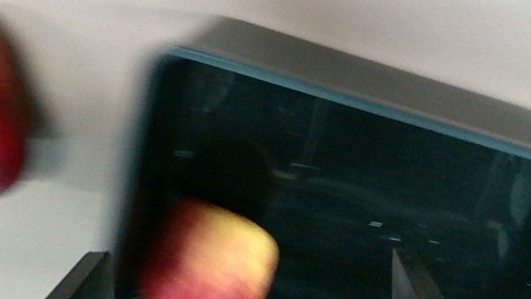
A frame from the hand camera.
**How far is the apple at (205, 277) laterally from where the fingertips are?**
Left 3.4 cm.

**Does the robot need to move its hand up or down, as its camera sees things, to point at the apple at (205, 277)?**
Down.

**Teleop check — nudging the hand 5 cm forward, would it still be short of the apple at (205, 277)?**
Yes.

